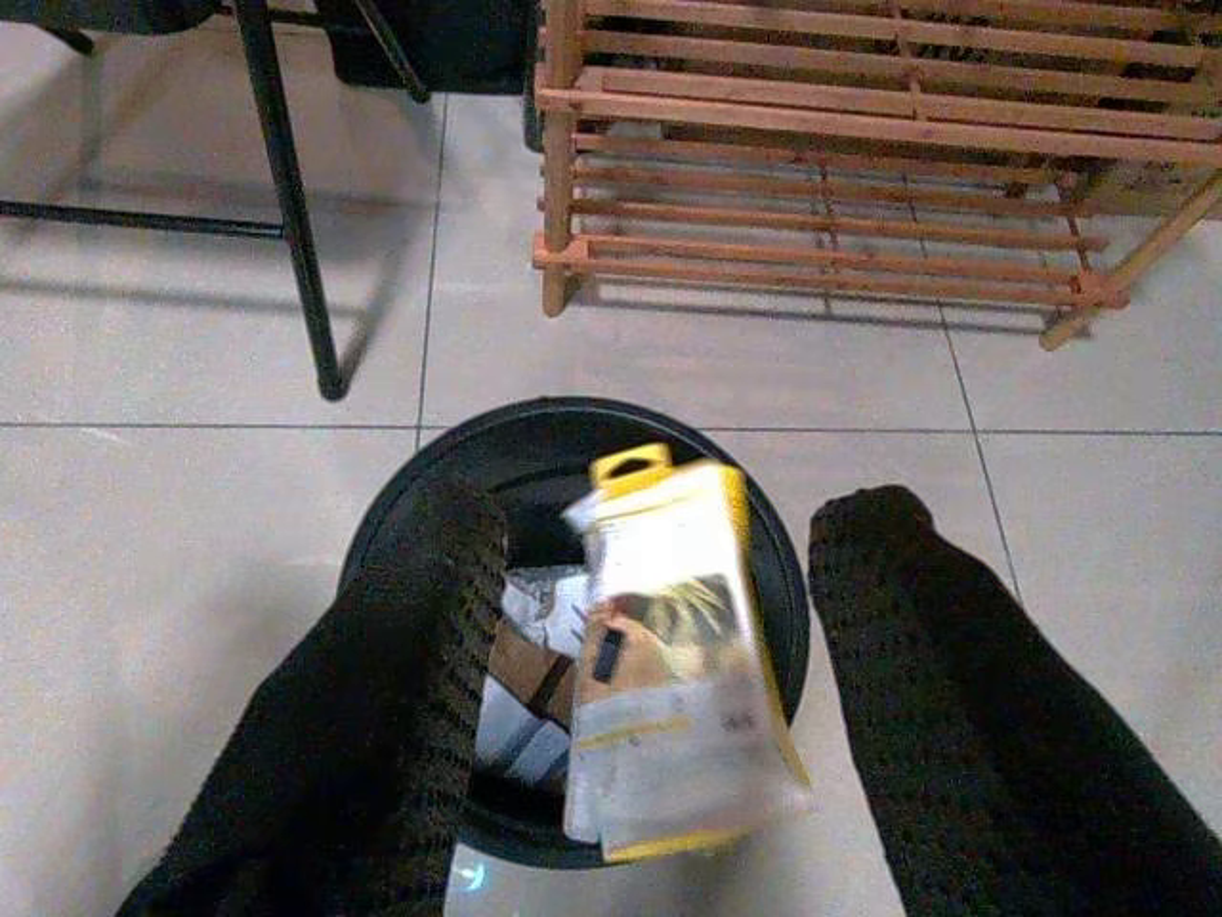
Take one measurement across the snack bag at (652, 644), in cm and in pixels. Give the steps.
Real size ≈ 21.7 cm
Opposite edges: (613, 457), (696, 849)
Size in the image = √((696 − 613)² + (849 − 457)²) = 401 px
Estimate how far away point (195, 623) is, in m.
0.636
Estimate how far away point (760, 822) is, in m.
0.340
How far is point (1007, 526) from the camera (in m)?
0.714
